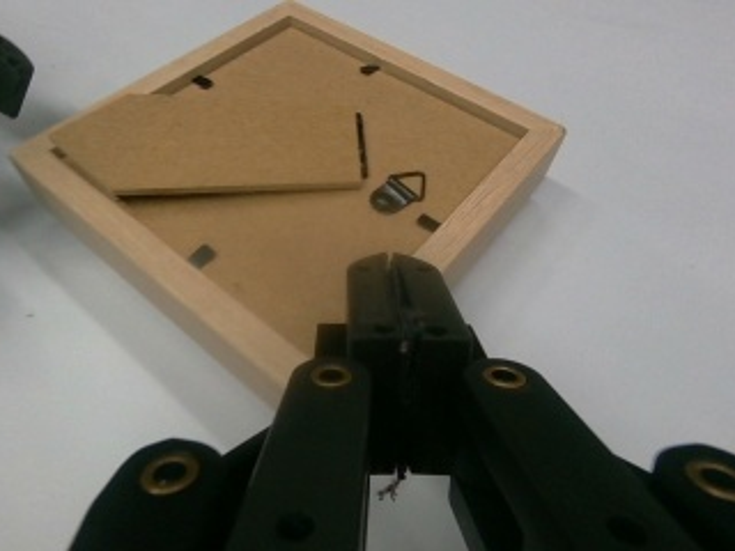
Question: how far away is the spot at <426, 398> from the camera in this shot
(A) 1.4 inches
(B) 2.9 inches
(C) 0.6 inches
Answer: B

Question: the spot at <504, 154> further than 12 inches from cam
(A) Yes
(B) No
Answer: B

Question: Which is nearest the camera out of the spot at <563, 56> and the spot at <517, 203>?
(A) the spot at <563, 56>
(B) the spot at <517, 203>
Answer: B

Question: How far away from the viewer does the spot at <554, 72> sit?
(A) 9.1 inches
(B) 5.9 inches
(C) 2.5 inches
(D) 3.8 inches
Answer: A

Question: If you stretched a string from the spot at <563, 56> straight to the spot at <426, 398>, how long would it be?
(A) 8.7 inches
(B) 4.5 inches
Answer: A

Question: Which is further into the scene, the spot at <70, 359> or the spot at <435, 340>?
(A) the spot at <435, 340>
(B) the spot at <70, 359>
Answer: B

